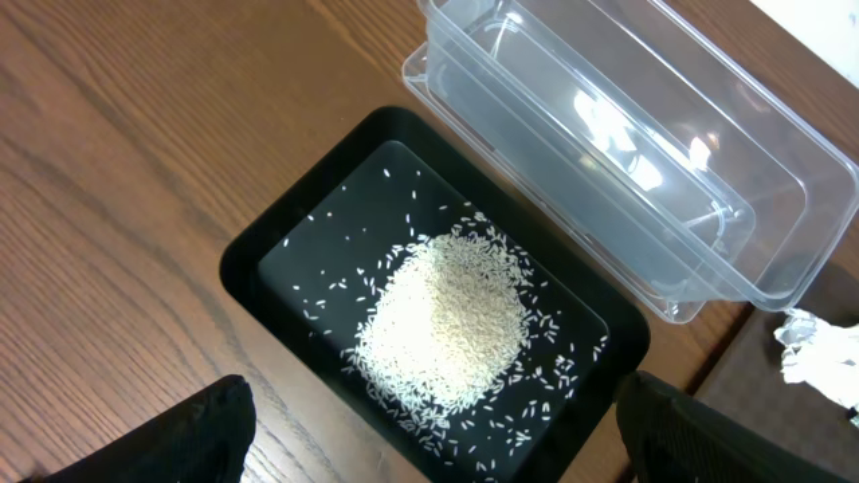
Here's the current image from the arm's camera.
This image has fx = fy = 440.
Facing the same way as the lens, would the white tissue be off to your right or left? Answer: right
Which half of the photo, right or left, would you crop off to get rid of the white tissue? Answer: right
